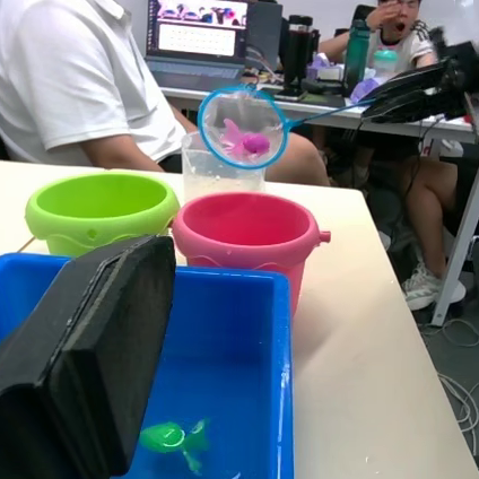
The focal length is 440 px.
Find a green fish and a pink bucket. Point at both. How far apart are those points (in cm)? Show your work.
Green fish: at (168, 437), depth: about 23.7 cm
Pink bucket: at (243, 231), depth: about 38.3 cm
Offset in the image plane: about 12.7 cm
Depth offset = 38.3 - 23.7 = 14.6 cm
Distance = sqrt(offset in the image plane^2 + depth offset^2) = sqrt(12.7^2 + 14.6^2) = 19.4 cm
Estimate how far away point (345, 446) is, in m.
0.276
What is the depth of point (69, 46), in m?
0.786
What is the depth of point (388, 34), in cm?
134.6
